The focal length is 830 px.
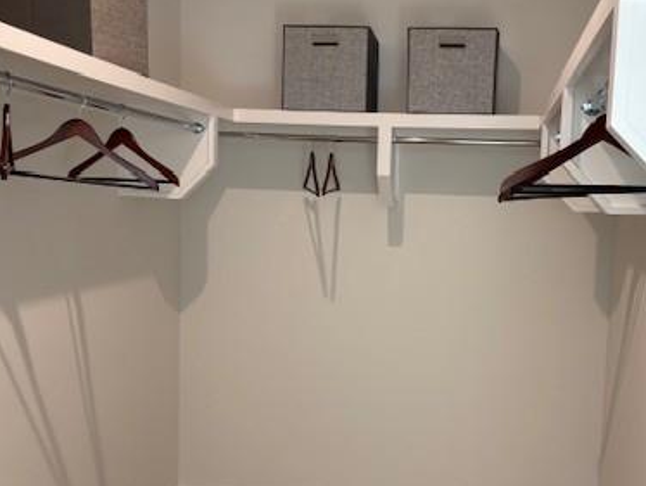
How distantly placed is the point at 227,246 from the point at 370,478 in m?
1.07

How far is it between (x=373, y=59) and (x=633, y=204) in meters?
1.54

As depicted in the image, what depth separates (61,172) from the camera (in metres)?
2.42

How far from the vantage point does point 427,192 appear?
311 cm

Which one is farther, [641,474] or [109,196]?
[109,196]

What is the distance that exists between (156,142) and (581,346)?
168cm

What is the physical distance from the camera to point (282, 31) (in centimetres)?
308

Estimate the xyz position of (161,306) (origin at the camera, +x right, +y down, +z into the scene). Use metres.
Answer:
(-0.59, 0.24, 3.13)

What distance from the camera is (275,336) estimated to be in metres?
3.25

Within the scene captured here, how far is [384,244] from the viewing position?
124 inches

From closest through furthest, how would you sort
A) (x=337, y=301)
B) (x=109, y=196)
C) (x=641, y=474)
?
(x=641, y=474) → (x=109, y=196) → (x=337, y=301)

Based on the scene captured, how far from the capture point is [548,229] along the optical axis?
3.03 m

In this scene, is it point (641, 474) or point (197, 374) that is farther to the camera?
point (197, 374)

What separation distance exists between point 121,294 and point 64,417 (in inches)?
18.9

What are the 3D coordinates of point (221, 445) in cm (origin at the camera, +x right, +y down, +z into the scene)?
(-40, 81, 333)

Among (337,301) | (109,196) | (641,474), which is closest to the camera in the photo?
(641,474)

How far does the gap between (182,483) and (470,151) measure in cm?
174

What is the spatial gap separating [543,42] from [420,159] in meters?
0.61

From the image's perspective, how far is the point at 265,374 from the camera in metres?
3.28

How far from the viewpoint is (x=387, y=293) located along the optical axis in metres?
3.16

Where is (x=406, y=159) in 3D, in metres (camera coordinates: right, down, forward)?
(0.31, -0.31, 3.11)

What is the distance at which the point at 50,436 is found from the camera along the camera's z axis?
2.40m
